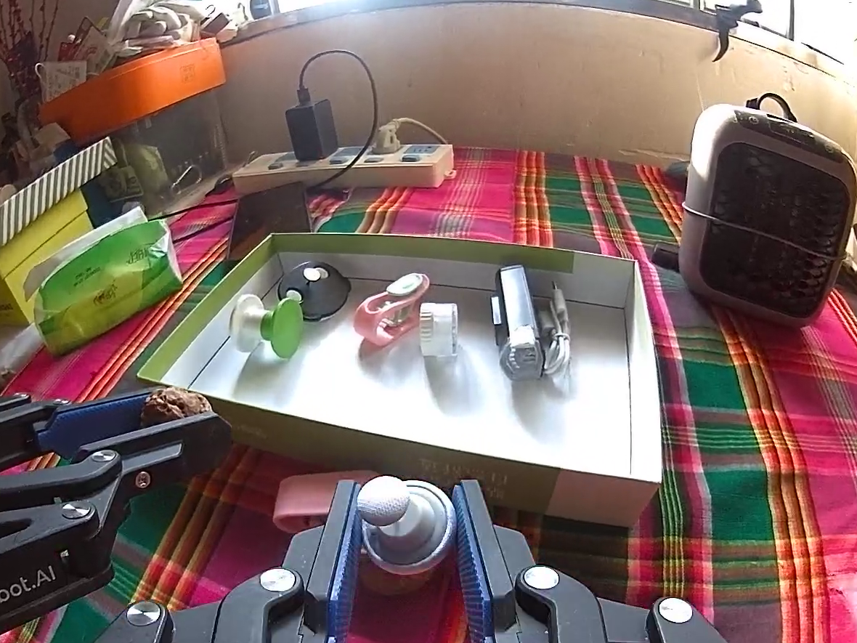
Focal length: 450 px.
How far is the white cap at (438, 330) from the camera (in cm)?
22.9
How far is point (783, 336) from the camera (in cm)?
21.7
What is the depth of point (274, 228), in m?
0.362
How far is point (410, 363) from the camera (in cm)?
23.5
